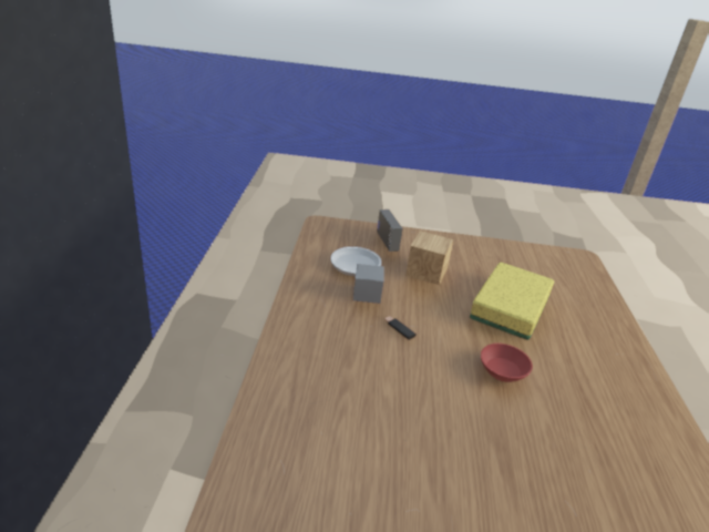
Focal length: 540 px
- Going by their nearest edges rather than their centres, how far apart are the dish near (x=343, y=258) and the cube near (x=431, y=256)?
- 0.032 metres
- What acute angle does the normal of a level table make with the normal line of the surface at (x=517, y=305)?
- 0°
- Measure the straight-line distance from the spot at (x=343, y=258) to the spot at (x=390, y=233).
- 0.072 metres
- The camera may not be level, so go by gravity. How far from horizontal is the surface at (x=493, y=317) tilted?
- 89°
